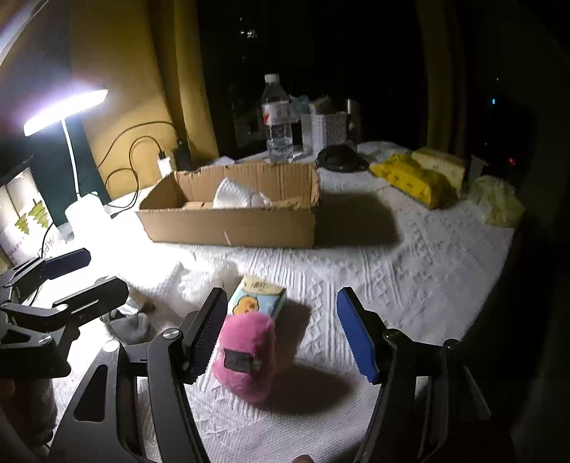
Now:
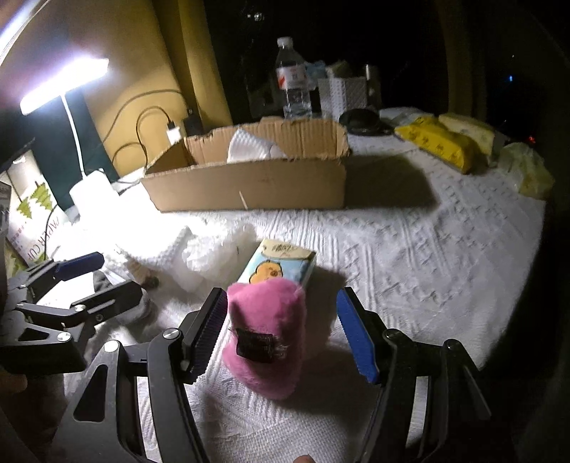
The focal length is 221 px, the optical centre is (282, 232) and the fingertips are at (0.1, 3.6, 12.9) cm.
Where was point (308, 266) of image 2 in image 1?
[279, 301]
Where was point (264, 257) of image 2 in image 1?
[244, 292]
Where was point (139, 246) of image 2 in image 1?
[138, 275]
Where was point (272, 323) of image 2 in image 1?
[250, 345]
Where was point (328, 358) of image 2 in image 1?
[295, 372]
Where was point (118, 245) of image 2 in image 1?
[120, 275]
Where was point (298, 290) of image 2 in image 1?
[269, 321]
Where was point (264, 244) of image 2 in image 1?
[244, 281]
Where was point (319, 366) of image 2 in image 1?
[288, 378]
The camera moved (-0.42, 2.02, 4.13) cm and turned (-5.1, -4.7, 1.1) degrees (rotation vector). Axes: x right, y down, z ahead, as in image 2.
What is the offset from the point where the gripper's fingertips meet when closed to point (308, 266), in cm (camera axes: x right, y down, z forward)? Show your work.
Match in image 1: (279, 301)
Lens distortion: too large to triangulate
Depth ≈ 16.0 cm
Right of the camera = (x - centre x) × depth / focal length = (308 - 282) × 16.0 / 221 = 1.9 cm
Down from the camera = (y - centre y) × depth / focal length = (266 - 232) × 16.0 / 221 = 2.5 cm
From the fingertips = (right, down, depth) - fingertips = (1.9, 2.5, 16.0) - (0.1, 3.6, 12.9) = (1.8, -1.1, 3.1) cm
Between the fingers? no
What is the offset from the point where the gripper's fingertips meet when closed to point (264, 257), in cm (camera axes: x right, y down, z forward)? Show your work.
Match in image 1: (244, 292)
Lens distortion: too large to triangulate
Depth ≈ 16.4 cm
Right of the camera = (x - centre x) × depth / focal length = (264 - 282) × 16.4 / 221 = -1.3 cm
Down from the camera = (y - centre y) × depth / focal length = (257 - 232) × 16.4 / 221 = 1.9 cm
From the fingertips = (right, down, depth) - fingertips = (-1.3, 1.9, 16.4) - (0.1, 3.6, 12.9) = (-1.4, -1.7, 3.5) cm
Between the fingers? no
